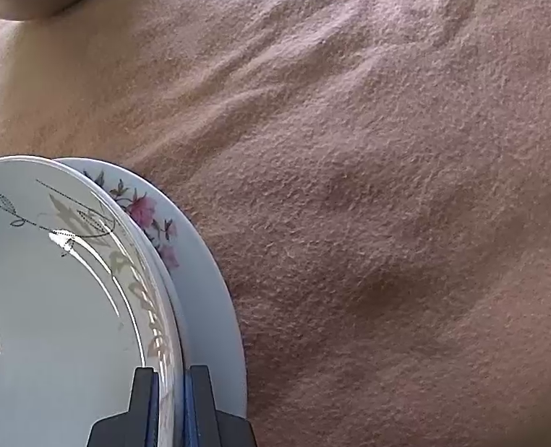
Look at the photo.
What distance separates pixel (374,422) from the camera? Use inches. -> Somewhere near 5.5 inches.
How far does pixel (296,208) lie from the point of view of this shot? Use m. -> 0.169 metres from the camera.
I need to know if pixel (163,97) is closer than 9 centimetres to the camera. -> nope
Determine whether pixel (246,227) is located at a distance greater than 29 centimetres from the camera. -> nope
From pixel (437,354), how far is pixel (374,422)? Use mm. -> 31 millimetres
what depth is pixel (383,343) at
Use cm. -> Estimated at 14.8 centimetres.
